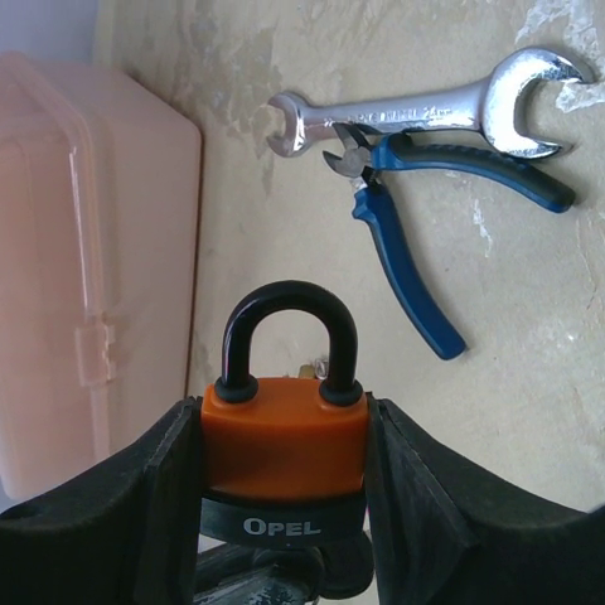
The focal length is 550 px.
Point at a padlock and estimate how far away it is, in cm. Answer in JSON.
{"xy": [282, 425], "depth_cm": 12.9}
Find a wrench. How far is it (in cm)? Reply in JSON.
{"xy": [479, 107], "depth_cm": 25.8}
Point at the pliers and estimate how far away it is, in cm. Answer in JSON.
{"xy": [368, 158], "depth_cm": 31.1}
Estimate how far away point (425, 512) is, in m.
0.082
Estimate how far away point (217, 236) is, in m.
0.508
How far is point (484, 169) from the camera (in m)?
0.255
